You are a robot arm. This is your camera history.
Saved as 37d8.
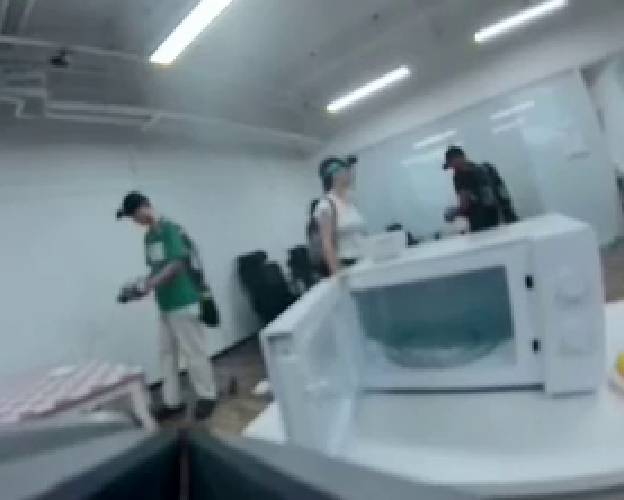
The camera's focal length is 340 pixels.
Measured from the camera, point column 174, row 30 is 2.11m away.
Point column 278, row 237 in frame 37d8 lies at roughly 5.17m from the camera.
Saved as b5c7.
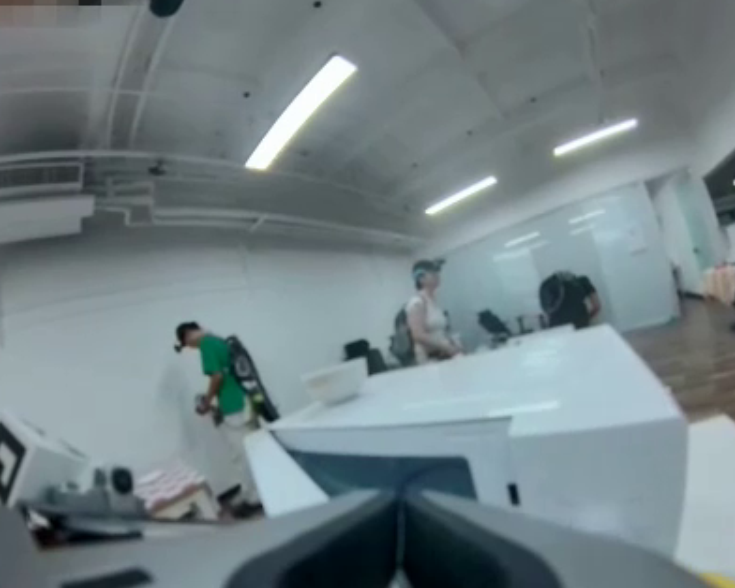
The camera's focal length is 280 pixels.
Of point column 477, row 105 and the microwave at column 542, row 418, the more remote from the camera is point column 477, row 105.
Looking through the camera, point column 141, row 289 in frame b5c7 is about 2.58m away.
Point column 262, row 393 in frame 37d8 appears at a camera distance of 2.63m.
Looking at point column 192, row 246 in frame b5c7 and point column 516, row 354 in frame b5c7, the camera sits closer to point column 516, row 354 in frame b5c7.
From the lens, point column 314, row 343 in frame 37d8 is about 0.49m away.
